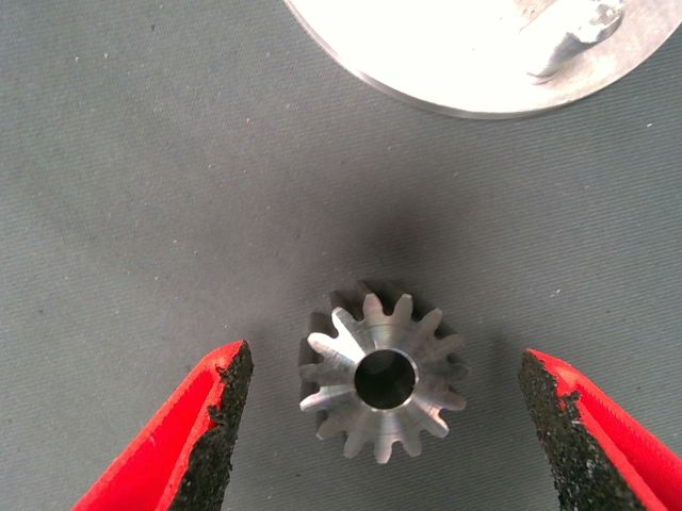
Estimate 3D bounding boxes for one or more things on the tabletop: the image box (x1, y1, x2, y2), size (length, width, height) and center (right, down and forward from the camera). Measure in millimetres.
silver metal gear: [299, 293, 468, 463]; [39, 38, 26]; [10, 28, 109] mm

